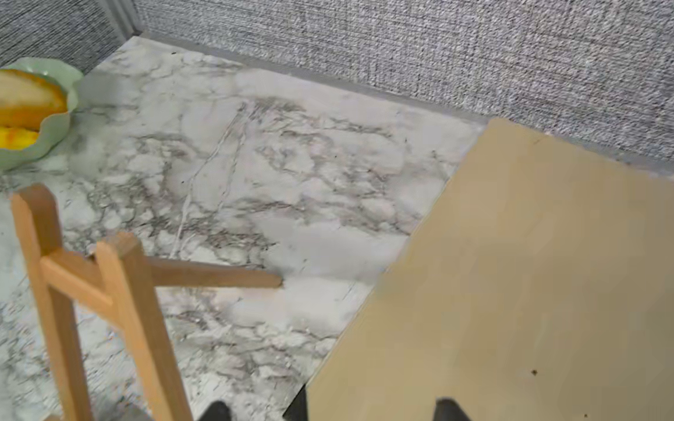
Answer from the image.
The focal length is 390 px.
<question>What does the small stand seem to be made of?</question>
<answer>Light brown wood</answer>
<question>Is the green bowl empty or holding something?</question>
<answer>The green bowl is holding something yellow and orange-brown.</answer>
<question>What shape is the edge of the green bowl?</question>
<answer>Its edge is wavy, like a scalloped curve.</answer>
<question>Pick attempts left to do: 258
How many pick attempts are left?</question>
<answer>There are 258 pick attempts left.</answer>
<question>Point [183, 125] — depth, in centimeters?</question>
<answer>Roughly 62.8 centimeters</answer>
<question>Tell me which of the large pale plywood board @ [545, 300] and the easel @ [138, 313] is more distant from the lens.</question>
<answer>The large pale plywood board</answer>
